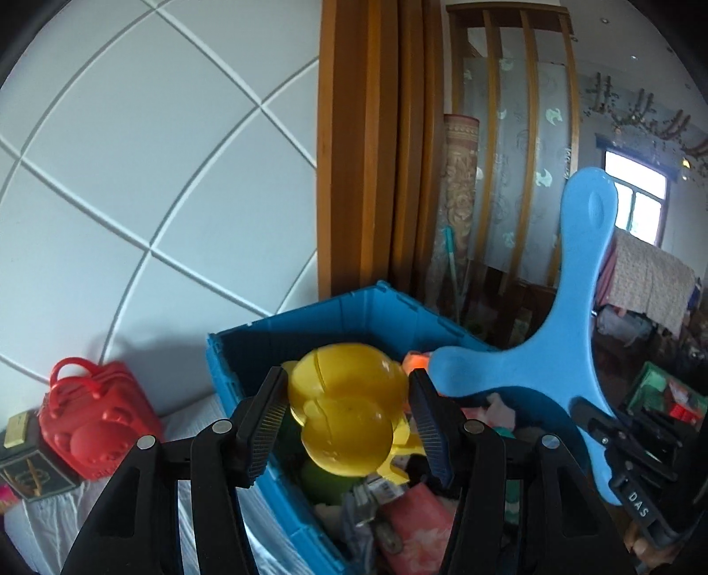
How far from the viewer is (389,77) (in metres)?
0.526

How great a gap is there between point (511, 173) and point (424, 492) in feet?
4.418

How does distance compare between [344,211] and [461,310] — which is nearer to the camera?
[344,211]

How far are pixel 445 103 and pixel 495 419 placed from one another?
1.325m

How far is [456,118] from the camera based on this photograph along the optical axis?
841mm

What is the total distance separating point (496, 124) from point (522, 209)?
439mm

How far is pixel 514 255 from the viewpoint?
1.155 metres

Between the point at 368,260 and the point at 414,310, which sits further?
the point at 368,260

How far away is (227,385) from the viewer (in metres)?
0.333

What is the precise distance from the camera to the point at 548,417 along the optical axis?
31.7cm

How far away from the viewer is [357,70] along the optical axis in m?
0.502

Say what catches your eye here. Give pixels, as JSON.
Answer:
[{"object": "open blue crate", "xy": [248, 389]}, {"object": "blue three-armed boomerang", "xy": [553, 336]}]

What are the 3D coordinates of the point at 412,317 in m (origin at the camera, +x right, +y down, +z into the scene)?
(0.128, 0.032, 0.541)

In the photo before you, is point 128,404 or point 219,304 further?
point 219,304

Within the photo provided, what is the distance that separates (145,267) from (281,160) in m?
0.410

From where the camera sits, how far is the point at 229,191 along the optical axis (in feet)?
1.778

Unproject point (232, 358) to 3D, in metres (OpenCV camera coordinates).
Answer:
(-0.214, 0.102, 0.460)

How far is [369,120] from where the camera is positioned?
58.4 centimetres
